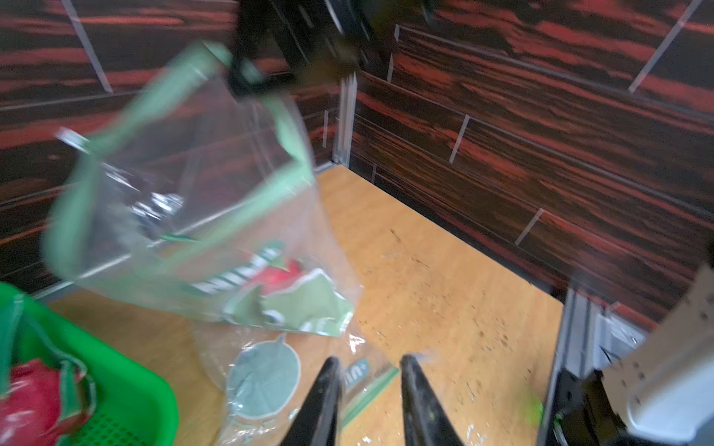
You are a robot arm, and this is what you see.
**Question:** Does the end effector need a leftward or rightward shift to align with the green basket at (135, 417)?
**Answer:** left

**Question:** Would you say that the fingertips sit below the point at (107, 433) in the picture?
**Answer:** no

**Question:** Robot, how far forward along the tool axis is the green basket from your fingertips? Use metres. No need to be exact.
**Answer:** 0.12 m

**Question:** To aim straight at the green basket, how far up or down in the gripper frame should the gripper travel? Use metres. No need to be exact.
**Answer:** 0.25 m down

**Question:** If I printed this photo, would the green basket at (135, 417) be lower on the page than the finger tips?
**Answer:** yes

